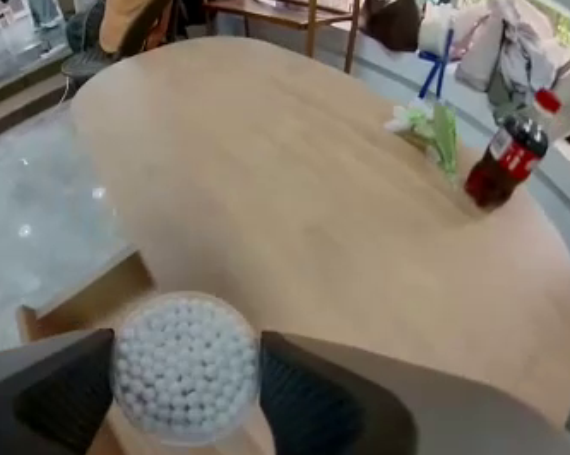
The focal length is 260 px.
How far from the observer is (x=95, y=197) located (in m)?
0.775

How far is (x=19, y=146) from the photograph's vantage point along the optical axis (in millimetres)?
849

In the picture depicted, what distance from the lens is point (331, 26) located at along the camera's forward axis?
38.45 inches

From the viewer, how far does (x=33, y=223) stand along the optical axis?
661mm

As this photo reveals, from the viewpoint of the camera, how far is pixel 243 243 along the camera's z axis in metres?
0.270

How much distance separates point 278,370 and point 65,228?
964 mm

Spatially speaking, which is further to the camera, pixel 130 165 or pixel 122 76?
pixel 122 76

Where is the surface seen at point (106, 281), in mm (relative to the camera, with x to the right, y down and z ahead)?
(-226, 77, 280)

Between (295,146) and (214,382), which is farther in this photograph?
(295,146)

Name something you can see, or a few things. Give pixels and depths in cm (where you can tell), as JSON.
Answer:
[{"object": "green sprig", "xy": [430, 134]}, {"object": "bottle", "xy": [504, 163]}, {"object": "open drawer", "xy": [84, 301], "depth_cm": 26.6}]

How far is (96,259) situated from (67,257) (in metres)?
0.114

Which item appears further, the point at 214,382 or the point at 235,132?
the point at 235,132

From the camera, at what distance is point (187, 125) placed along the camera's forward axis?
1.204 ft

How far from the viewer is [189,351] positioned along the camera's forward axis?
89 mm

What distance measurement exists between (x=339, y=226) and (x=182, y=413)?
250 millimetres

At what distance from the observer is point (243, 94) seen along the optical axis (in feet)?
1.417

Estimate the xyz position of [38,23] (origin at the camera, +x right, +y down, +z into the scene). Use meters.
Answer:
(-2.009, -1.887, 1.175)

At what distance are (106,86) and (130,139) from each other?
0.242 m
